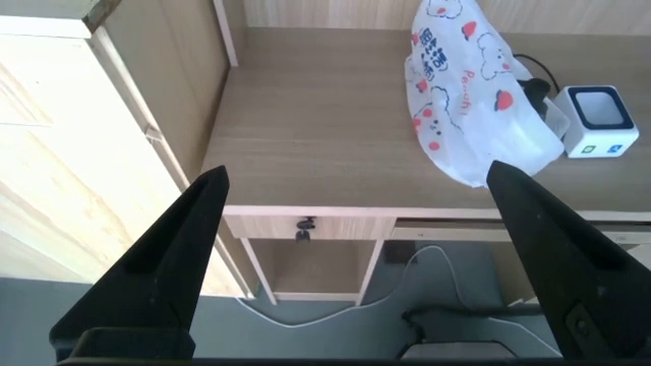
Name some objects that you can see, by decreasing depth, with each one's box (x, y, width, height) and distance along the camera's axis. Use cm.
black cable: [402, 304, 141, 21]; 111.6 cm
light wooden cabinet: [203, 0, 448, 304]; 57.0 cm
white cube device: [554, 86, 85, 72]; 52.3 cm
white plastic bag: [405, 0, 159, 187]; 48.2 cm
light wooden cabinet: [0, 0, 257, 297]; 39.2 cm

